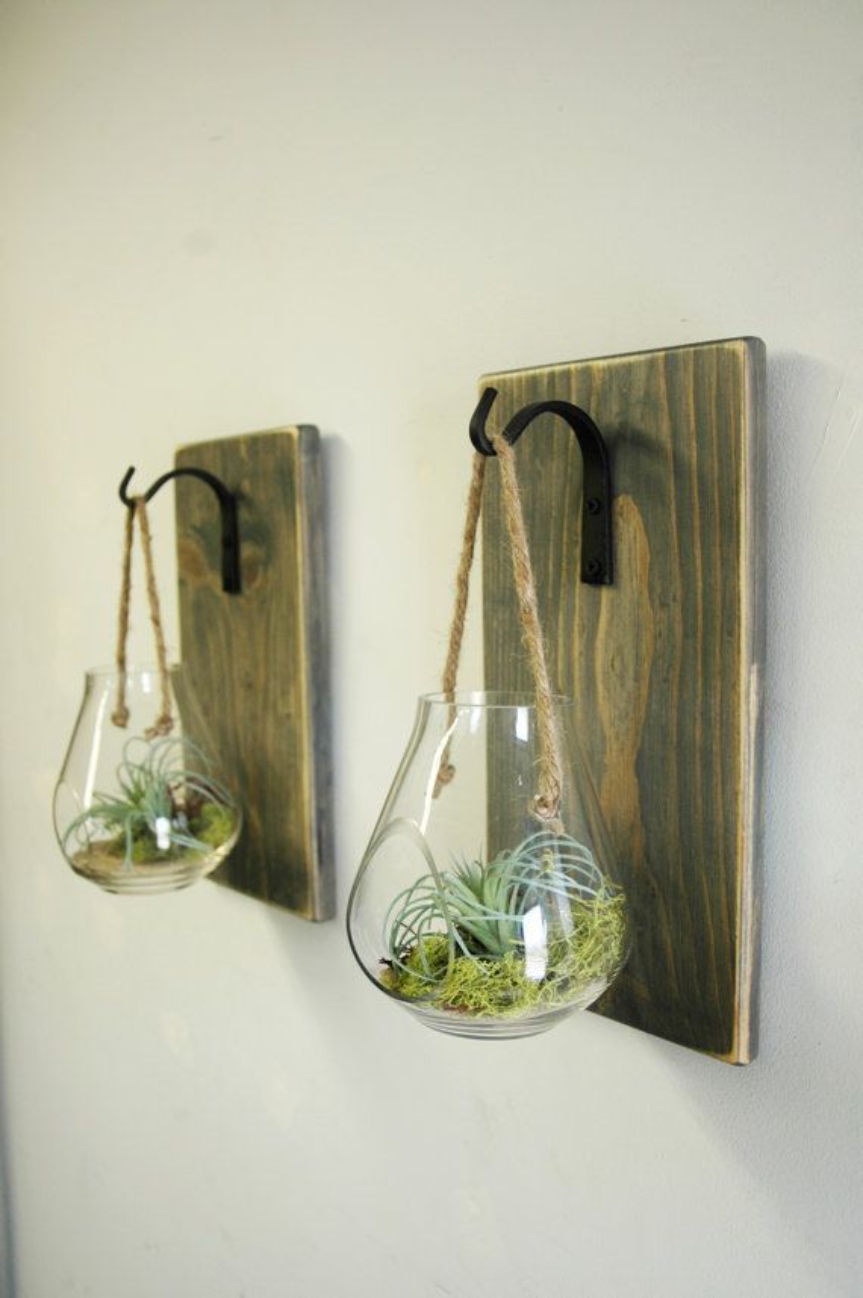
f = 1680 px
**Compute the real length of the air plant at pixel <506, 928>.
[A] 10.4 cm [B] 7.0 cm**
A

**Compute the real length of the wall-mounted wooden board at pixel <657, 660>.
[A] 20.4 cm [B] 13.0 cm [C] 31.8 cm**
C

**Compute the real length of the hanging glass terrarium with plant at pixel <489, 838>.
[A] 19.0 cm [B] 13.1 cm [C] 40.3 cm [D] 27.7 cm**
D

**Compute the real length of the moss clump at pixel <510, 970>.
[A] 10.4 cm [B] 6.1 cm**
A

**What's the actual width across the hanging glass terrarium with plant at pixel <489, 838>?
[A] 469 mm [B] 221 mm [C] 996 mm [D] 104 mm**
D

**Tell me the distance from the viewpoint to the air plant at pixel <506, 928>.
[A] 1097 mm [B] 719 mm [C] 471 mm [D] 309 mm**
B

